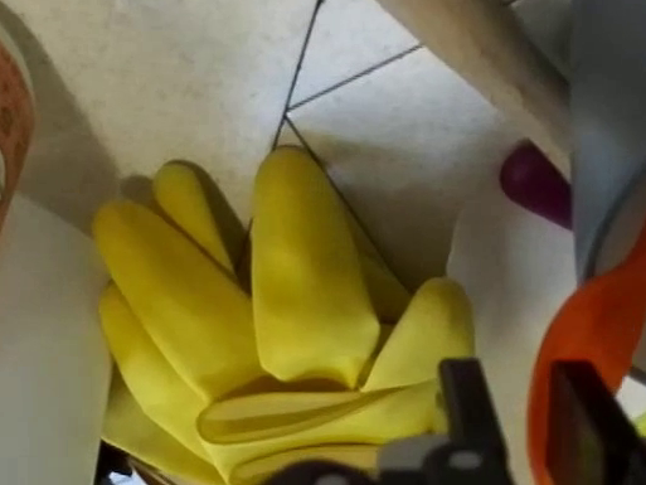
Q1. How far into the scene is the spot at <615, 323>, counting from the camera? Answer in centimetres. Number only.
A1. 17.7

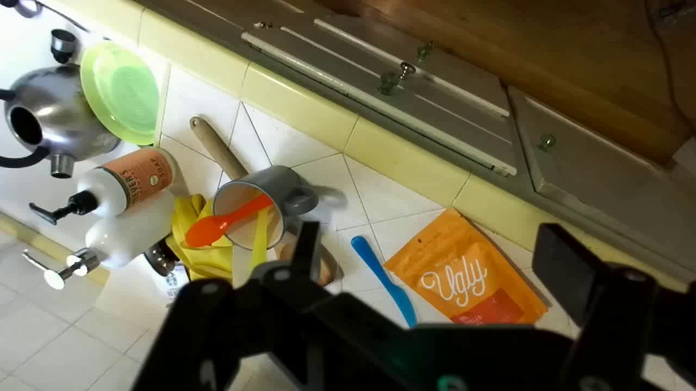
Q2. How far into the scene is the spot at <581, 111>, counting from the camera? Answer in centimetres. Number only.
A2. 125.8

